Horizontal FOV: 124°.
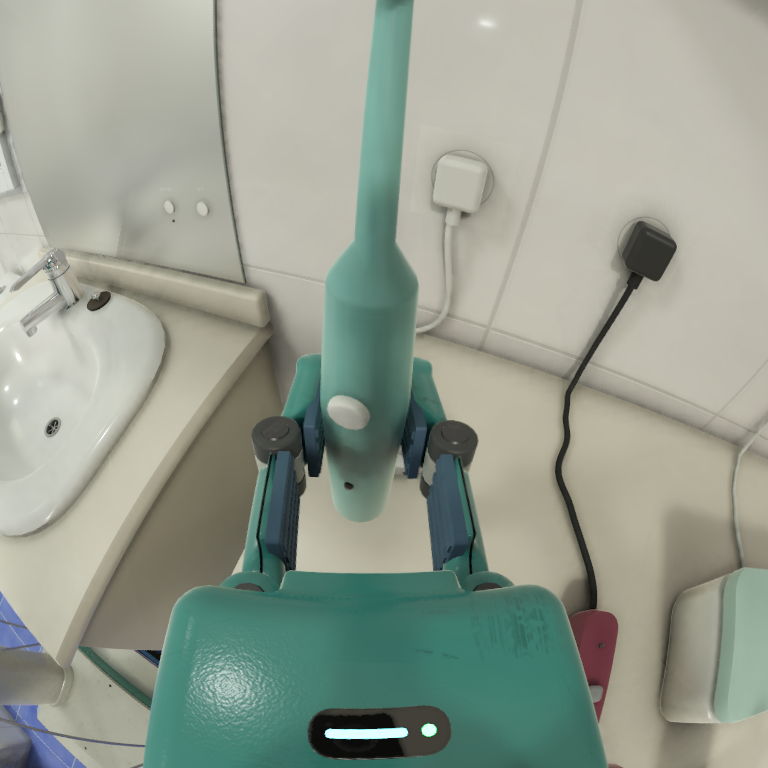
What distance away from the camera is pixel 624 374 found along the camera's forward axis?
31.8 centimetres

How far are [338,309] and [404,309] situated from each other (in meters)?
0.014

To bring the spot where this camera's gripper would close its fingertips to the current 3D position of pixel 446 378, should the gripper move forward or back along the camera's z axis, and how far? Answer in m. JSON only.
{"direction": "forward", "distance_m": 0.200}

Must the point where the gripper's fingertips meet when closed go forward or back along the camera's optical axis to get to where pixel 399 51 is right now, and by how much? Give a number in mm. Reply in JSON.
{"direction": "back", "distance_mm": 96}

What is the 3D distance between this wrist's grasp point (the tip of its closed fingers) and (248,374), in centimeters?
36.0

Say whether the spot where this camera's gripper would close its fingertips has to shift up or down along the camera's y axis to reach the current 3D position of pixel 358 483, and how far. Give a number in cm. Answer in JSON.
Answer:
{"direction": "down", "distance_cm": 3.2}

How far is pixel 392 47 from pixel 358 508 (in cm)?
16.3

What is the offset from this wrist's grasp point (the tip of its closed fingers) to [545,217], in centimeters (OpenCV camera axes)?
(13.6, -13.9, 10.5)

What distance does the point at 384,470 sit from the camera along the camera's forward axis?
5.16 inches

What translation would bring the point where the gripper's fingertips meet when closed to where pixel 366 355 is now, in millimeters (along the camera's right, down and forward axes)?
(4, -13, -53)

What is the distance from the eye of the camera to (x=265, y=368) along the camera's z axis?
19.42 inches

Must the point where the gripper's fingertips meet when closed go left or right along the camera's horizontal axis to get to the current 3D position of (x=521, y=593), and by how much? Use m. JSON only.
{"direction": "right", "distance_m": 0.032}

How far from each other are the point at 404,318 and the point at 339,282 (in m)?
0.017

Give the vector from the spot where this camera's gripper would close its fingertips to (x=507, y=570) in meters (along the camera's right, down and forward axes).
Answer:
(0.098, 0.129, 0.088)

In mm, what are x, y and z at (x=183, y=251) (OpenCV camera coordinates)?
(-263, -174, 392)

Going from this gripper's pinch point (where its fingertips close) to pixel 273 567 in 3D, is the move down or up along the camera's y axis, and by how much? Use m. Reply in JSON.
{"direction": "down", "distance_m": 0.036}

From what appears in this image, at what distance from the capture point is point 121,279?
455 millimetres

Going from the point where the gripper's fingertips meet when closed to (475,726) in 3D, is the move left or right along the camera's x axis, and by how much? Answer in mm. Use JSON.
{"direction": "right", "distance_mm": 20}

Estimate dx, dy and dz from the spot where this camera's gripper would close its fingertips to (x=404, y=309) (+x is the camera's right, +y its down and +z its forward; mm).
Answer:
(12, -23, -59)

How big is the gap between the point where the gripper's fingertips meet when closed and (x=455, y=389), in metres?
0.206
